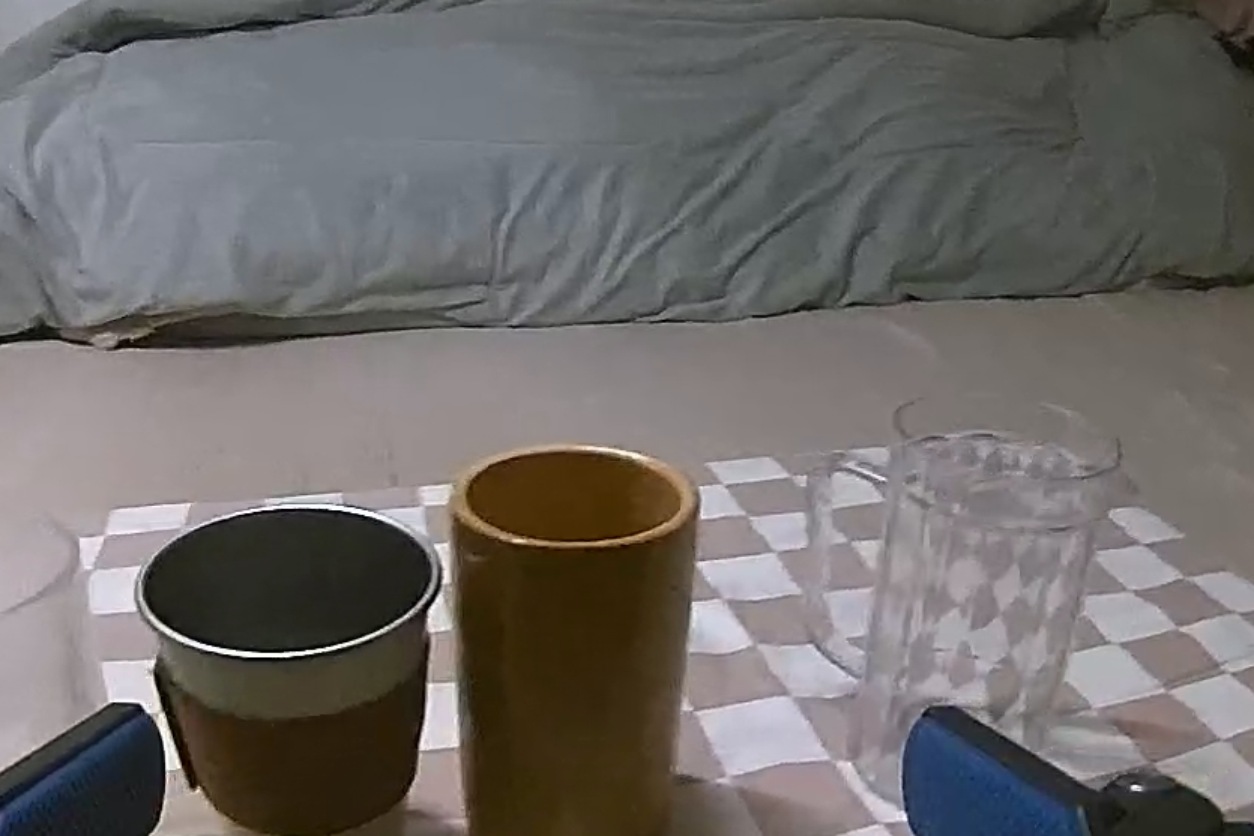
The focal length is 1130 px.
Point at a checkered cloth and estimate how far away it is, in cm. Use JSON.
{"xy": [775, 799], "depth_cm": 36.2}
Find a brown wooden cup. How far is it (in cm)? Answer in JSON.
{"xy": [572, 656], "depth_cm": 30.0}
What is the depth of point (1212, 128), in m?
1.31
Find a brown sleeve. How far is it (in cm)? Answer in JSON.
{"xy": [302, 769], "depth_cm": 28.5}
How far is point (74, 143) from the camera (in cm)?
103.9
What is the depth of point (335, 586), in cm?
32.8
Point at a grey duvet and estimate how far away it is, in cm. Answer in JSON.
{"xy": [613, 168], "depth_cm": 116.2}
